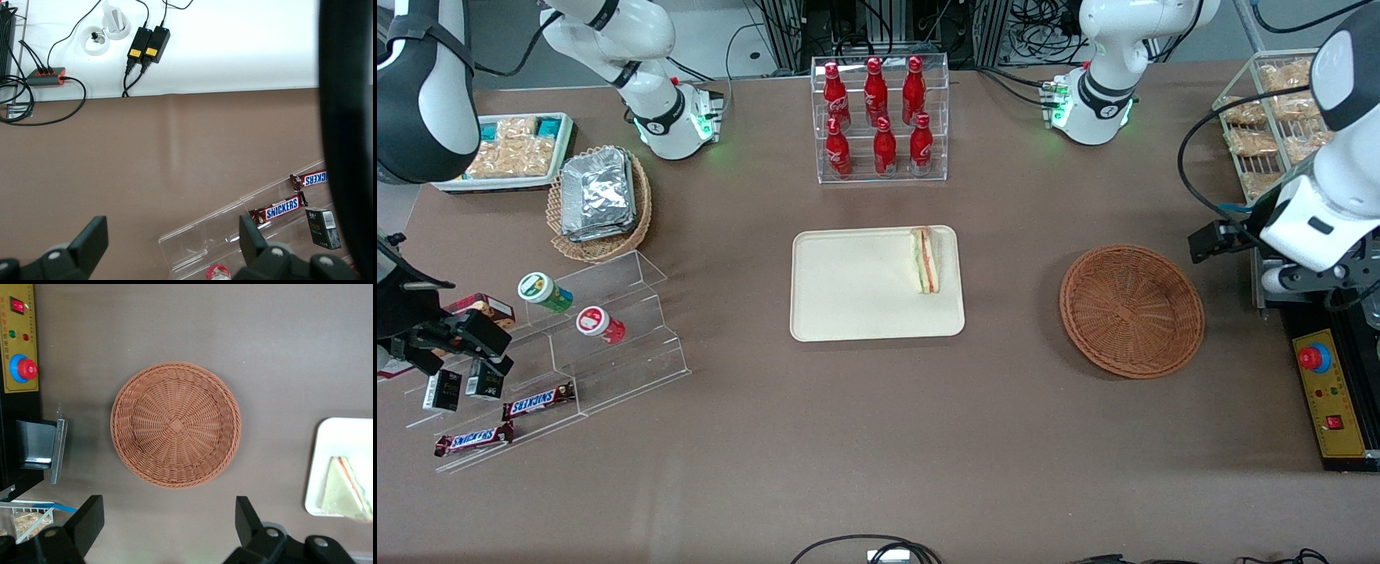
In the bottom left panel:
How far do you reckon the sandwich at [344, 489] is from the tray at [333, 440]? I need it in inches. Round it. 5 in.
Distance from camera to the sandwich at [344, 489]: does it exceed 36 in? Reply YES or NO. NO.
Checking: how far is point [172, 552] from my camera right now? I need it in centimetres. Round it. 65 cm.
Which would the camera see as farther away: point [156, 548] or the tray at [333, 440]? Point [156, 548].
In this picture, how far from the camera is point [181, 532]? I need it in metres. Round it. 0.64 m.
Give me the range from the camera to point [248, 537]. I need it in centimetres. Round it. 12 cm.
